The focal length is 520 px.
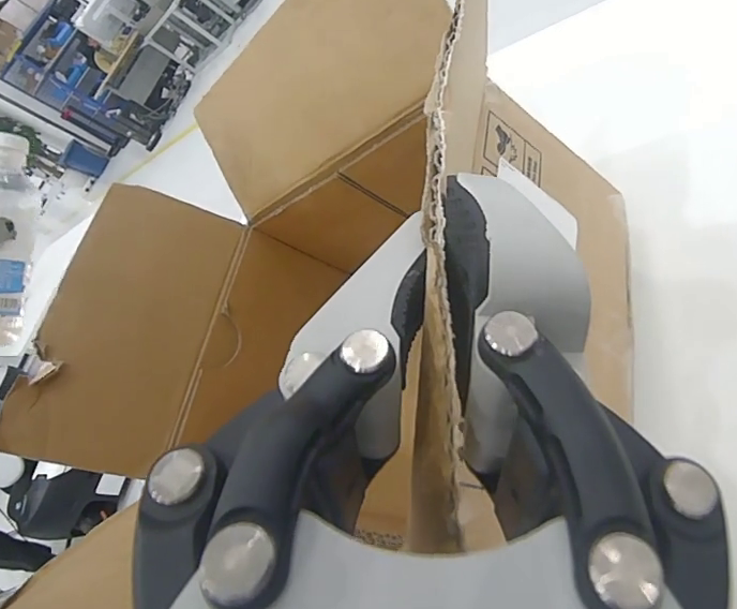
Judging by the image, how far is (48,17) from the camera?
438.8 cm

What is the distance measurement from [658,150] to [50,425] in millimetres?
432

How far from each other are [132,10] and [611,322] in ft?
17.094

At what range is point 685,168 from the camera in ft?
1.052

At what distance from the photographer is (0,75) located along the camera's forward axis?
14.877 feet

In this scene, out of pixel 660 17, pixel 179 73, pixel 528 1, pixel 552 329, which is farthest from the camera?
pixel 179 73

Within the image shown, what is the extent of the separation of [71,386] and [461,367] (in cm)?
30.8

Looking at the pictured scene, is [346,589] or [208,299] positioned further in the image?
[208,299]

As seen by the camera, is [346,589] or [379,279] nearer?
[346,589]

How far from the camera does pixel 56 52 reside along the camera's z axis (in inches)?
176.99

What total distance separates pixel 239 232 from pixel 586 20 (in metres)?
0.359

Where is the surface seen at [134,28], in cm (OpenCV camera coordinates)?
(-202.4, -231.2, 425.4)

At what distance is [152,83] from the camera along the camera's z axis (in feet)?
15.107

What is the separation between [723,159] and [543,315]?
302 mm

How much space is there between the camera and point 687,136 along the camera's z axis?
325 mm

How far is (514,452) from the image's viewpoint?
88mm

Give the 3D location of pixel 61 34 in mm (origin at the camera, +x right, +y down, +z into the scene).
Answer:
(-2711, -2327, 4429)

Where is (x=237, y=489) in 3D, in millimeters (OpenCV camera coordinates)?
(-17, 23, 73)

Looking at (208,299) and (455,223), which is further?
(208,299)

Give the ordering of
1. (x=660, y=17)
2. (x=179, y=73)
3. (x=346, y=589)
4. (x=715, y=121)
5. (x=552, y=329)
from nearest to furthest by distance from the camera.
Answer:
1. (x=346, y=589)
2. (x=552, y=329)
3. (x=715, y=121)
4. (x=660, y=17)
5. (x=179, y=73)

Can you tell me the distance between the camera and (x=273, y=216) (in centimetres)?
38.4

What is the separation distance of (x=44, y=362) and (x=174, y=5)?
470.1 cm

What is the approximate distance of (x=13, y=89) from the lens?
463.1 centimetres
